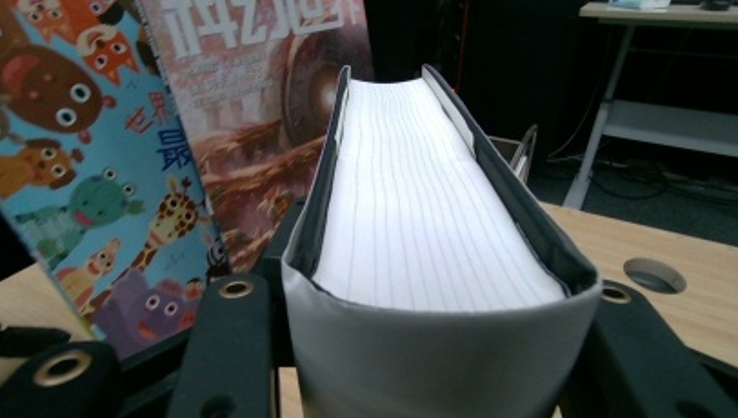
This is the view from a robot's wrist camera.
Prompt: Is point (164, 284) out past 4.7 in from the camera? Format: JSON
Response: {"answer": true}

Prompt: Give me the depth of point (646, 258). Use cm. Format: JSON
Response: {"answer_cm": 38.9}

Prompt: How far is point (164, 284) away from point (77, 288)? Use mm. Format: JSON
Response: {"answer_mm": 54}

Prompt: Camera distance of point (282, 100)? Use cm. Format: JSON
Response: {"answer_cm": 27.5}

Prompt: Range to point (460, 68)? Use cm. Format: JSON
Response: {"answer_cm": 188.1}

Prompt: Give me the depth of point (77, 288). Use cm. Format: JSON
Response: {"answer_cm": 23.1}

